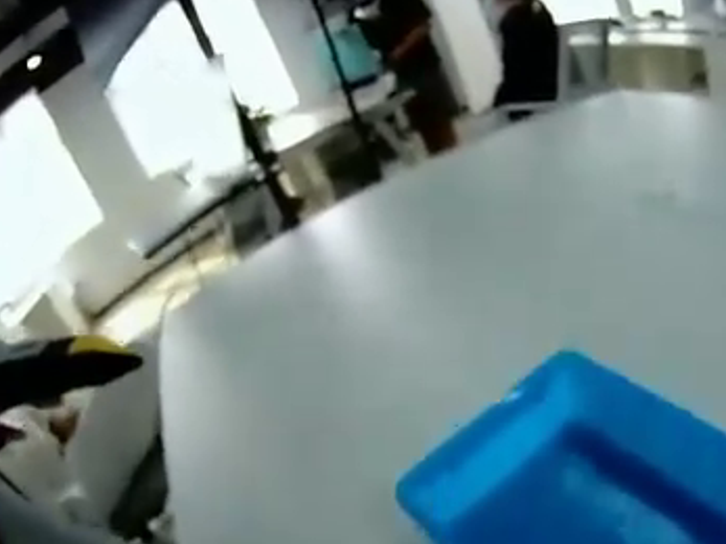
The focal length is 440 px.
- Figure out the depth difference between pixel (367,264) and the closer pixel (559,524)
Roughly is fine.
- 356 millimetres
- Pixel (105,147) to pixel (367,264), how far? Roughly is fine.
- 3861 millimetres
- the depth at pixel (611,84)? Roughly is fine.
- 1621 millimetres
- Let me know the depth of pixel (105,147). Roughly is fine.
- 3394 millimetres
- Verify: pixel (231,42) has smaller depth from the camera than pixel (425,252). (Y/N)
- N
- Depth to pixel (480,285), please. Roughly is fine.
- 405 millimetres
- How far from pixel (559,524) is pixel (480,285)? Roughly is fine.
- 251 millimetres
